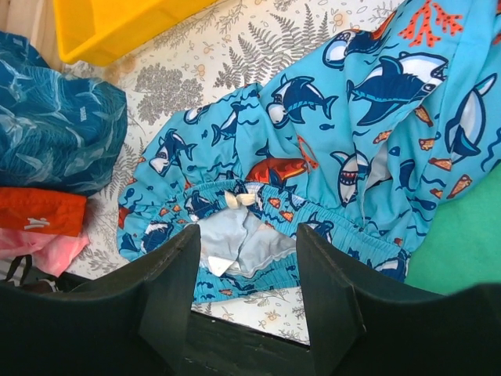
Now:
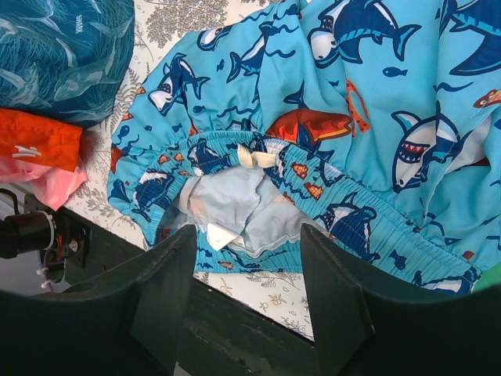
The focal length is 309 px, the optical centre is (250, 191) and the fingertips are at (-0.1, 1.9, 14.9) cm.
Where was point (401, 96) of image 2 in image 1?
[334, 142]
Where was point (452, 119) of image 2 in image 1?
[363, 152]
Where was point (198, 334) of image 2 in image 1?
[207, 365]
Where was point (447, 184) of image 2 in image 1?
[373, 195]
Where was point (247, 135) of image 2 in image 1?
[231, 182]
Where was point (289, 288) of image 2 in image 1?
[281, 303]
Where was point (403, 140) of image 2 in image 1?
[341, 170]
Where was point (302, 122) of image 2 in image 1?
[271, 167]
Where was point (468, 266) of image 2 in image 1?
[399, 249]
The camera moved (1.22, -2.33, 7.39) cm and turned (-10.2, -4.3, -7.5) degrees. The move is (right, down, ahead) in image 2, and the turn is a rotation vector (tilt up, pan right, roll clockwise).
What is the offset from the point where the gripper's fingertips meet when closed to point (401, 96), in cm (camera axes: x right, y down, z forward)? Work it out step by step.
Match in image 1: (334, 142)
Lens distortion: small, but the shift is too small to rely on once the turn is undone
Depth ≈ 18.4 cm
Right of the camera = (x - centre x) × depth / focal length = (401 - 250) × 18.4 / 309 = 9.0 cm
Down from the camera = (y - centre y) × depth / focal length = (96 - 191) × 18.4 / 309 = -5.7 cm
From the fingertips = (right, down, depth) - fingertips = (9.0, -5.7, 18.4) - (-0.1, 1.9, 14.9) = (9.1, -7.6, 3.5) cm
Would closing now pinch that exact spot? no
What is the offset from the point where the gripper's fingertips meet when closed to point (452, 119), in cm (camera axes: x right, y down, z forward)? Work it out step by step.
Match in image 1: (363, 152)
Lens distortion: small
With the camera's turn undone = (363, 152) rotated by (10.2, 4.3, 7.5) degrees = (403, 110)
Disparity in x = 403 - 452 = -49 px
Pixels from centre = 403 - 250 = 153 px
Depth = (focal length × move right - pixels from centre × move ahead) / disparity = (309 × 1.22 - 153 × 7.39) / (-49) = (376.98 - 1130.67) / (-49) = -753.69 / (-49) = 15.4 cm
Right of the camera = (x - centre x) × depth / focal length = (452 - 250) × 15.4 / 309 = 10.1 cm
Down from the camera = (y - centre y) × depth / focal length = (119 - 191) × 15.4 / 309 = -3.6 cm
From the fingertips = (right, down, depth) - fingertips = (10.1, -3.6, 15.4) - (-0.1, 1.9, 14.9) = (10.2, -5.5, 0.5) cm
Would closing now pinch that exact spot? no
